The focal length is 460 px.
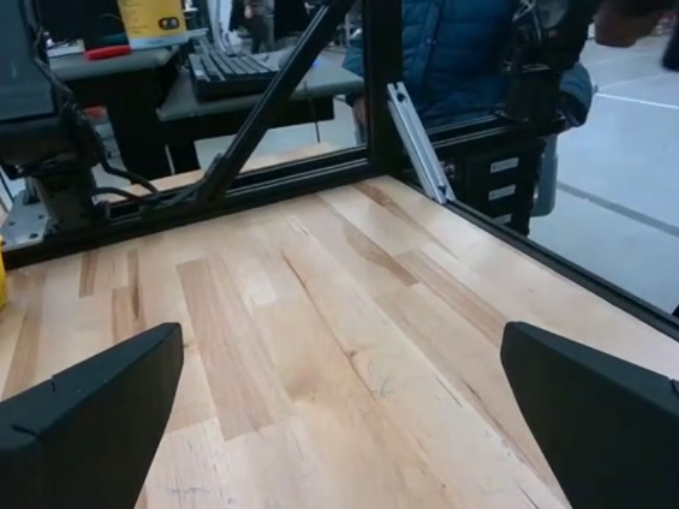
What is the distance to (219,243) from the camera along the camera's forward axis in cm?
44.8

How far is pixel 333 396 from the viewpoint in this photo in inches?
10.68

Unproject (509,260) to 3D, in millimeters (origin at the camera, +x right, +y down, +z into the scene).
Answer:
(139, 5, 387)

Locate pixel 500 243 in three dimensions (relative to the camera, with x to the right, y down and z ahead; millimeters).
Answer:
(140, -9, 413)

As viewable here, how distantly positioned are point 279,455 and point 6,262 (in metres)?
0.37

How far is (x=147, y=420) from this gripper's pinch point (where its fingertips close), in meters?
0.05

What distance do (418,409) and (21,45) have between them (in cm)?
43.9

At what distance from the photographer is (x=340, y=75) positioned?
31.83 inches

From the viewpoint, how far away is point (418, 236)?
0.43 m

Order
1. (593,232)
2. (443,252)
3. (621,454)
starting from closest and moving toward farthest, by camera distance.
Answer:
(621,454) → (443,252) → (593,232)

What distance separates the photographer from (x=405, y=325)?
32.5 centimetres

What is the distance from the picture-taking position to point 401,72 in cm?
52.2

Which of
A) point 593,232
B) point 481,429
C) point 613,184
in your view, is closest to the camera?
point 481,429

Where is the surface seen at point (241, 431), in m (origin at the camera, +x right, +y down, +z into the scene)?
(-0.056, 0.100, 0.253)

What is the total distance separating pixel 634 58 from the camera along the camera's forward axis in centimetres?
470.0

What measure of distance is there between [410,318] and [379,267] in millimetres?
72

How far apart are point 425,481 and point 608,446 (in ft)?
0.54

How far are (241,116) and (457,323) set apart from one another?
56.6cm

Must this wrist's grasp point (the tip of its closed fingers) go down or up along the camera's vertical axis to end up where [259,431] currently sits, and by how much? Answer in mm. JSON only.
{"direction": "down", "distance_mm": 79}

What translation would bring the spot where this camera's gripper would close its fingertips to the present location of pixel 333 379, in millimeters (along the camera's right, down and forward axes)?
(-6, 58, 174)

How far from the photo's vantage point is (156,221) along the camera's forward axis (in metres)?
0.48

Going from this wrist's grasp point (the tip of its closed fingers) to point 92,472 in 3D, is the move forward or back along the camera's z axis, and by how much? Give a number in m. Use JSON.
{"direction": "back", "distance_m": 0.043}

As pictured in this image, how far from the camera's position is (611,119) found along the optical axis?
10.640ft

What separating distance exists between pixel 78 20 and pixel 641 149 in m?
2.94

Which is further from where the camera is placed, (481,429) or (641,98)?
(641,98)

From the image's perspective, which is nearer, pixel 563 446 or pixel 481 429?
pixel 563 446

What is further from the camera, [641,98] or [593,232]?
[641,98]
